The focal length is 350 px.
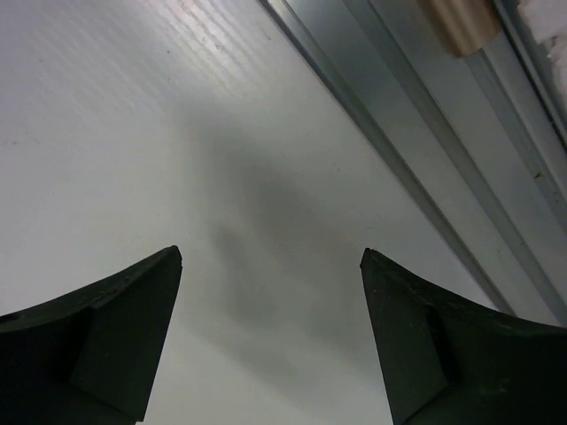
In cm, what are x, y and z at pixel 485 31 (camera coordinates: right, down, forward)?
(8.1, -7.4, 13.9)

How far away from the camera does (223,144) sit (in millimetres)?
164

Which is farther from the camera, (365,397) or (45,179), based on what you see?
(365,397)

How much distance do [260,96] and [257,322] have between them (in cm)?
13.3

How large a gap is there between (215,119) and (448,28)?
4.15 inches

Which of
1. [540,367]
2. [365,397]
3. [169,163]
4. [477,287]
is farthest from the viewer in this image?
[365,397]

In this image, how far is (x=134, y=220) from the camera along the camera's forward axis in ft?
0.60

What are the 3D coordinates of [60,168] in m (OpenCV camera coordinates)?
(-0.112, -0.022, 0.170)

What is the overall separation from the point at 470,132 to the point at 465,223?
4.9 cm

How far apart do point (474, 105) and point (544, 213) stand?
73 millimetres

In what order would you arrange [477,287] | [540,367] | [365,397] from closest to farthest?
[540,367], [477,287], [365,397]

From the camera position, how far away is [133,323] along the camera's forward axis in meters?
0.10

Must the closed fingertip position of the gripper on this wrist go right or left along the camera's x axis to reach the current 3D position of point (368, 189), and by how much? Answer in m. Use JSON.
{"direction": "right", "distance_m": 0.047}

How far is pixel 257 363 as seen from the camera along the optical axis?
229 mm

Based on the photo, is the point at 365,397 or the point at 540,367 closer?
the point at 540,367

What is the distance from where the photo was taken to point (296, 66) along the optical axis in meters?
0.15

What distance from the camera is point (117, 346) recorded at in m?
0.09

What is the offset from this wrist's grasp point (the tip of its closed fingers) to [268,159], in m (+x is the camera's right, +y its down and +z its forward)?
(-0.002, -0.044, 0.018)

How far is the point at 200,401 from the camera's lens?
0.811ft

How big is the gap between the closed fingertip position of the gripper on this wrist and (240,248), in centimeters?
4.4

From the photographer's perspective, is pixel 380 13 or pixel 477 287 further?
pixel 477 287

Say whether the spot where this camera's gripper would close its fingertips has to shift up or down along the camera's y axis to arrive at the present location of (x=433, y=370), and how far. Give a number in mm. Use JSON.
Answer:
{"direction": "down", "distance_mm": 18}

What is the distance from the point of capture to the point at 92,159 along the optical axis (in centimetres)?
16.8

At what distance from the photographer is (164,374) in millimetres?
235

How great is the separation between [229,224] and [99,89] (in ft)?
0.28

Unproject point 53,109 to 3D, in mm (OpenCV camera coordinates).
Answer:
(-107, -47, 157)

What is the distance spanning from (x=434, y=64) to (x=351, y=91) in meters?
0.04
